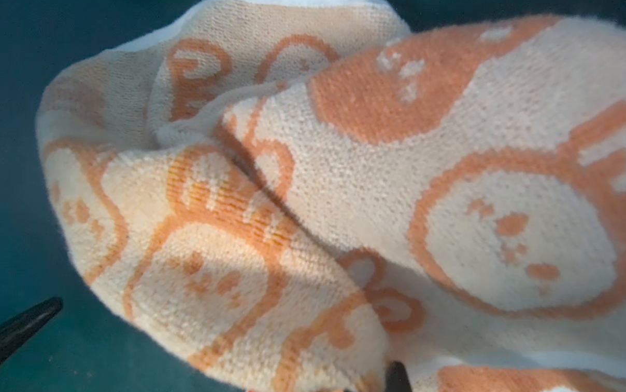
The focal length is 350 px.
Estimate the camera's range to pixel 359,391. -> Around 8.1 cm.
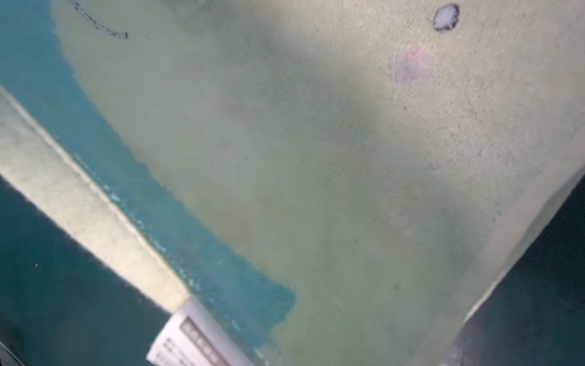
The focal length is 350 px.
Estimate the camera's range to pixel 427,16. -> Around 13.7 cm.
